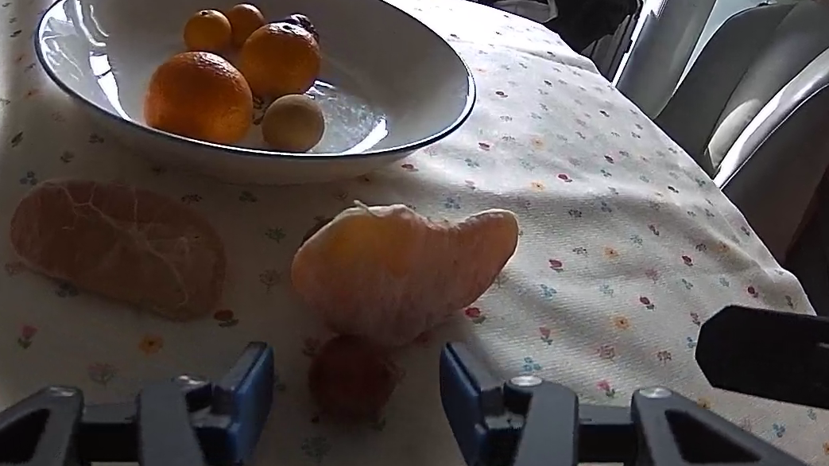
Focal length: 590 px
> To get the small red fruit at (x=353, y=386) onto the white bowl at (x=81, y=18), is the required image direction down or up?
up
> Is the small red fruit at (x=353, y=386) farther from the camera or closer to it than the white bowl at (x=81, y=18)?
closer
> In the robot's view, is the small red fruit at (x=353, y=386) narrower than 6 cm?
yes
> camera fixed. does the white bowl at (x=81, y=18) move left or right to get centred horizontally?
right
